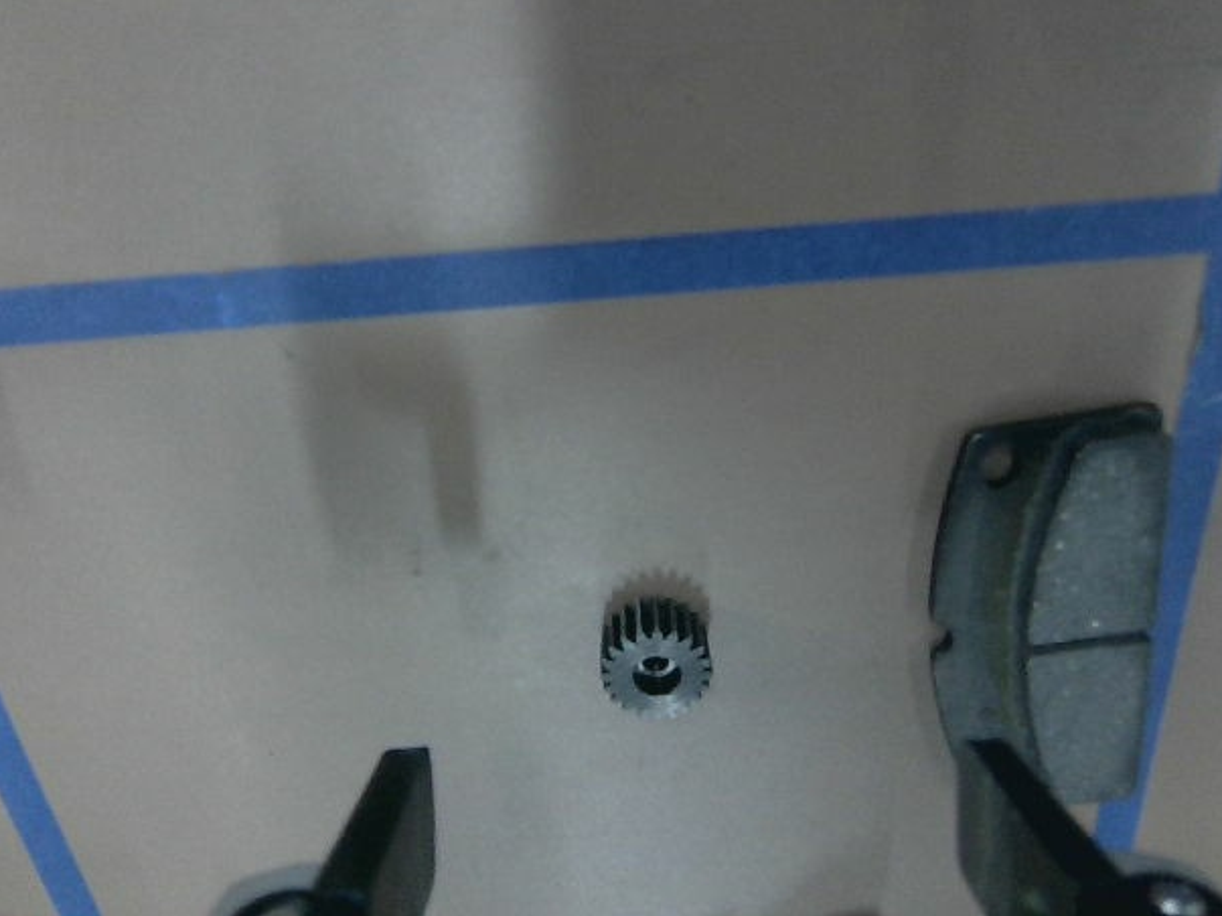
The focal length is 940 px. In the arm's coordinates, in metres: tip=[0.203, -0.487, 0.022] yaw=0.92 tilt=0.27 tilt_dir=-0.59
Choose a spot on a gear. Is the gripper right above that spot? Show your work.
Gear: pixel (653, 651)
Spot straight below the gripper: (680, 688)
Error right in the image ~ -0.004 m
Error up in the image ~ 0.009 m
Image right, in the arm's axes = (cos(yaw), sin(yaw)) = (cos(0.92), sin(0.92)) = (0.606, 0.796)
Image up, in the arm's axes = (-sin(yaw), cos(yaw)) = (-0.796, 0.606)
Move = error right * image right + error up * image up = -0.004 * (0.606, 0.796) + 0.009 * (-0.796, 0.606) = (-0.010, 0.002) m
Target = tip + move = (0.203, -0.487) + (-0.010, 0.002) = (0.193, -0.485) m
Length of the move = sqrt((-0.010)**2 + 0.002**2) = 0.010 m
Lined up (within 0.02 m)? 0.010 < 0.02, so yes
